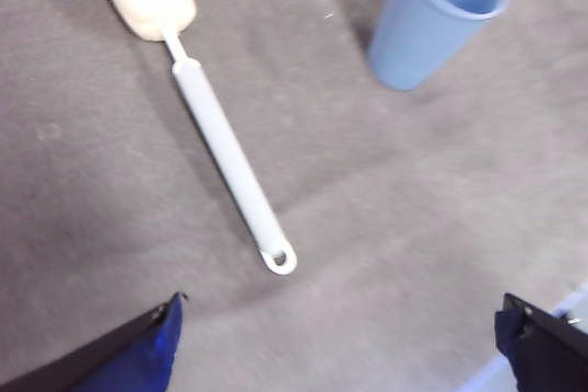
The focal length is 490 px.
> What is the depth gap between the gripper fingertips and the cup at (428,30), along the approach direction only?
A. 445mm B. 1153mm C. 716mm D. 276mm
D. 276mm
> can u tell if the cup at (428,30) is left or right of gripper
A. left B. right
B. right
